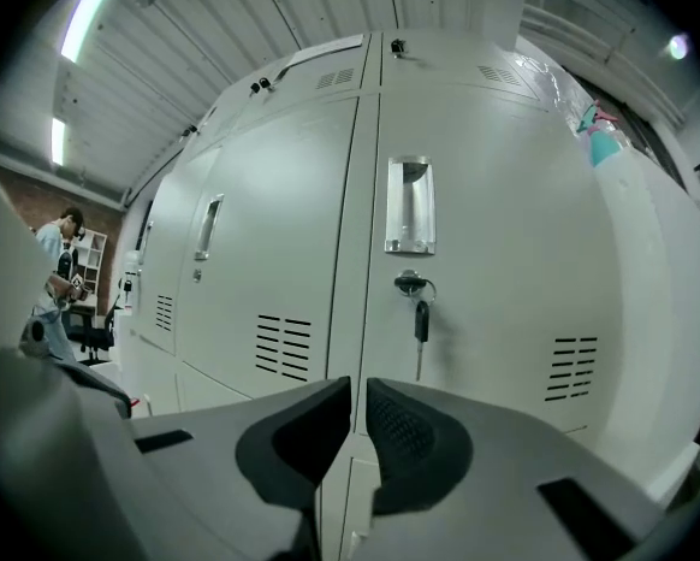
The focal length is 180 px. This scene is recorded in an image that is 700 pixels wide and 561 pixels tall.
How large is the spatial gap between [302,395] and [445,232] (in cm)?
16.9

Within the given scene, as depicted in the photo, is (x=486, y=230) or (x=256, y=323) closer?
(x=486, y=230)

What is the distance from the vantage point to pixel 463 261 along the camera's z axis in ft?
0.481

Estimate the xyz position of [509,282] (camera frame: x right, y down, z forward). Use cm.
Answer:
(14.4, 0.1, 13.2)

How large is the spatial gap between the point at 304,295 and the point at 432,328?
0.126 meters

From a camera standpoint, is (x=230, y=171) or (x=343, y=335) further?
(x=230, y=171)

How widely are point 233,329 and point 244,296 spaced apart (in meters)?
0.045

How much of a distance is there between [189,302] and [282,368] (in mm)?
206

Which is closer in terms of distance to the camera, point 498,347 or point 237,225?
point 498,347

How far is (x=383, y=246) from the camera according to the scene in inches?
6.63

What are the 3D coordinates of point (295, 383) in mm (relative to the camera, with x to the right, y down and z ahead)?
(-58, 108, 172)

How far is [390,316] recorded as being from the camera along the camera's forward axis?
0.157 meters

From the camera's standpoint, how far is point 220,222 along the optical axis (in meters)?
0.241

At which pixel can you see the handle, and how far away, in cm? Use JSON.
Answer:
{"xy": [408, 205], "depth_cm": 16.8}

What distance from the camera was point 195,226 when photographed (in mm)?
263

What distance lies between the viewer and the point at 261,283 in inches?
7.88

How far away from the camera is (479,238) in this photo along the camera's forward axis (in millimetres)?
145

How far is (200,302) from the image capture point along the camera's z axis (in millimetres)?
229
